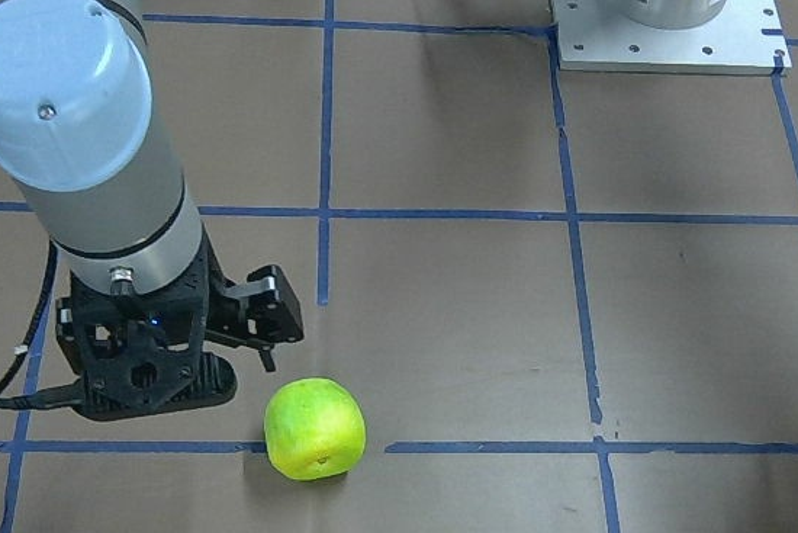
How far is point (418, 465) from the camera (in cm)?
85.0
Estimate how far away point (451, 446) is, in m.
0.86
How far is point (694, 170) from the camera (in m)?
1.02
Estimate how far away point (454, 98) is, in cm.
104.6
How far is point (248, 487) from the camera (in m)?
0.83
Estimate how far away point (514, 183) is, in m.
1.00
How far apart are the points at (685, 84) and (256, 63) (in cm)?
45.6
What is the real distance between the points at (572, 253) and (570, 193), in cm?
6.7
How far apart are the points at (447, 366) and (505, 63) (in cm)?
36.9
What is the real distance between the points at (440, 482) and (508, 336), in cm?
15.3
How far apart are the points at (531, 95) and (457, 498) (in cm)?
44.5
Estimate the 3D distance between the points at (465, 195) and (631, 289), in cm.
18.5
